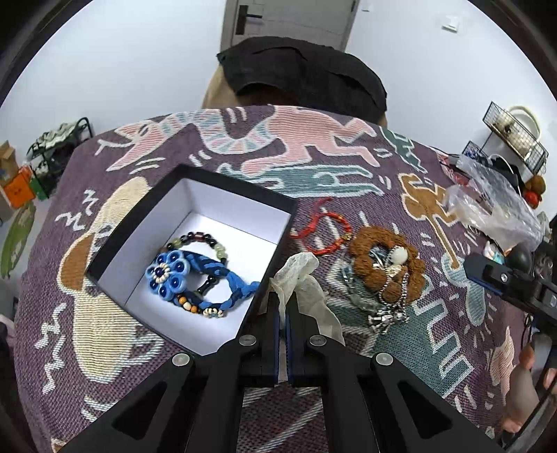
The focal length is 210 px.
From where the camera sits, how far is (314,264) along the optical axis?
13.6 centimetres

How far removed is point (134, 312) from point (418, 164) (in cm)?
52.1

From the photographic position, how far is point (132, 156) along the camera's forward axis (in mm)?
238

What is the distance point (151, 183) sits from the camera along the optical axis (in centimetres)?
21.5

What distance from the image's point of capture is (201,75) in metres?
0.828

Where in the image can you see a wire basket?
(516,139)

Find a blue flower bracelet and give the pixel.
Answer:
(171,274)

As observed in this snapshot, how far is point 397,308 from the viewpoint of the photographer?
0.158 m

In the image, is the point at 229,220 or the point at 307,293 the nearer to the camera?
the point at 307,293

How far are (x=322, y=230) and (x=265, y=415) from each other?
17.5 cm

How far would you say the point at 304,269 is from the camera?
0.131 meters

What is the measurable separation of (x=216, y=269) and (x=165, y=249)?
0.183 feet

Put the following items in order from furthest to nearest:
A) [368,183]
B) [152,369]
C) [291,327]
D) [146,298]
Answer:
[368,183] → [146,298] → [152,369] → [291,327]

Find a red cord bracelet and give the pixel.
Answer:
[327, 230]

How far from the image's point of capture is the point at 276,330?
0.280 ft

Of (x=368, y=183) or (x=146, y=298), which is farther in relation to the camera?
(x=368, y=183)

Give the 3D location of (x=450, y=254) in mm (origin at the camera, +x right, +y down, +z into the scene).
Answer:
(239, 17, 231)

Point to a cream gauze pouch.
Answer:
[302, 275]

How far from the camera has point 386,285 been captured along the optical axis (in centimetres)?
16.3

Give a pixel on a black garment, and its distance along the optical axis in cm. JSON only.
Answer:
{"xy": [302, 72], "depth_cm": 41.8}

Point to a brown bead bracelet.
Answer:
(385, 265)

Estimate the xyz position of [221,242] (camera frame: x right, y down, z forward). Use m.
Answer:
(-0.052, 0.000, 0.184)

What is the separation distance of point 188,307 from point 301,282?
0.086 m
